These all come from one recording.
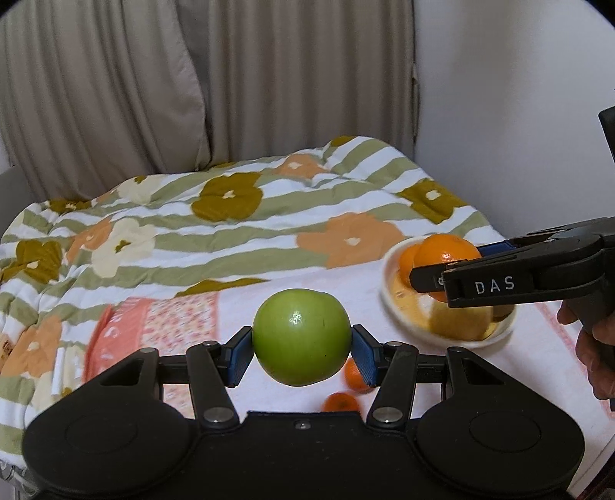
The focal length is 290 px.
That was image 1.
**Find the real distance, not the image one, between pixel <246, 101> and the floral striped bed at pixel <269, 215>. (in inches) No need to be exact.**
about 26 in

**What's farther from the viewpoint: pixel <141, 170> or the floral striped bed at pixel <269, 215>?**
pixel <141, 170>

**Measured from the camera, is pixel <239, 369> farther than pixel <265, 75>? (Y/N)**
N

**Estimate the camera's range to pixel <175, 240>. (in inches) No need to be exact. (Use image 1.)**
about 31 in

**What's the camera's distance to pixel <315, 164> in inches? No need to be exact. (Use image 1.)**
about 46 in

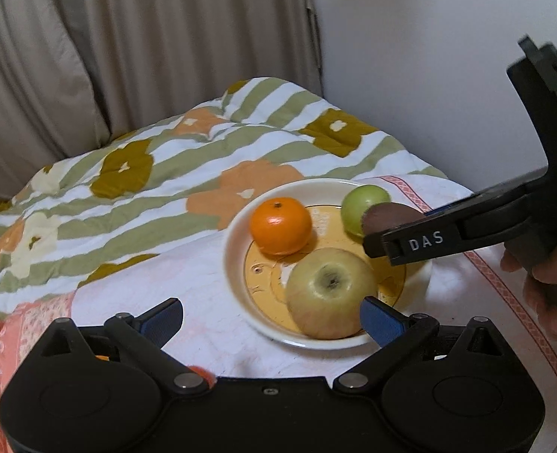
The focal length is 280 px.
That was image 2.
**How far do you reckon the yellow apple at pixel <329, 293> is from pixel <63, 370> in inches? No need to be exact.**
about 7 in

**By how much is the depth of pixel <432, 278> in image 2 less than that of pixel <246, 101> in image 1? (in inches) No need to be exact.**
34 in

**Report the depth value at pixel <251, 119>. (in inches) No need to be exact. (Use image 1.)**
about 46 in

